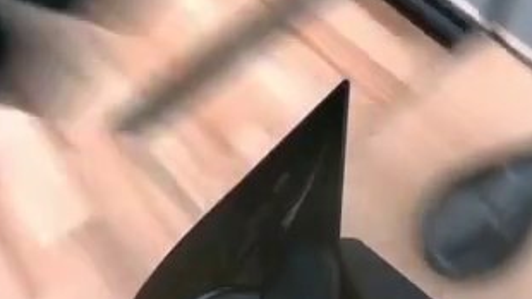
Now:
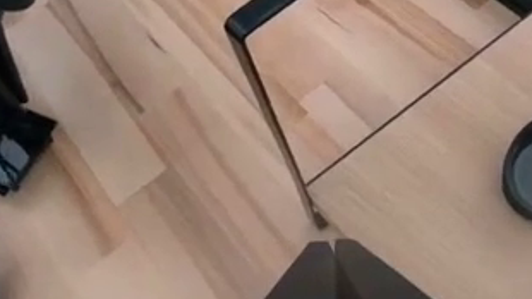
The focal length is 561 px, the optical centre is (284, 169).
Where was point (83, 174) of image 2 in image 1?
[9, 218]
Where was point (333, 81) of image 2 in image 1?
[265, 120]
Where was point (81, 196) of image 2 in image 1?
[7, 242]
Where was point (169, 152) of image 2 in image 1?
[98, 194]
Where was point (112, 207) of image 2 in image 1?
[39, 252]
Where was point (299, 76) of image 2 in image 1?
[231, 115]
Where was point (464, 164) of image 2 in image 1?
[385, 215]
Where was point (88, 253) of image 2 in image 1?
out of view
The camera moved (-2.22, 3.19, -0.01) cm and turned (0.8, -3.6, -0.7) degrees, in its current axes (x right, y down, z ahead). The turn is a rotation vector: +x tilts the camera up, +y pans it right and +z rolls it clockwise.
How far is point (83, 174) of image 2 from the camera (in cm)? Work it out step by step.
Same point in image 1: (9, 218)
Lens distortion: small
Corrected for the turn = (9, 218) rotated by (-0.8, 3.6, 0.7) degrees = (51, 221)
Parallax in y = 221 - 174 = 47 px
Pixels from centre = 221 - 169 = 52 px
Depth = (focal length * move down - pixels from centre * move ahead) / parallax = (561 * 3.19 - 52 * (-0.01)) / 47 = (1789.59 - (-0.52)) / 47 = 1790.11 / 47 = 38.1 cm
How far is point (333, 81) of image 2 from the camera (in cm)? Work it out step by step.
Same point in image 1: (265, 120)
Lens distortion: small
Corrected for the turn = (265, 120) rotated by (-0.8, 3.6, 0.7) degrees = (301, 128)
Parallax in y = 128 - 81 = 47 px
Pixels from centre = 128 - 169 = -41 px
Depth = (focal length * move down - pixels from centre * move ahead) / parallax = (561 * 3.19 - (-41) * (-0.01)) / 47 = (1789.59 - 0.41) / 47 = 1789.18 / 47 = 38.1 cm
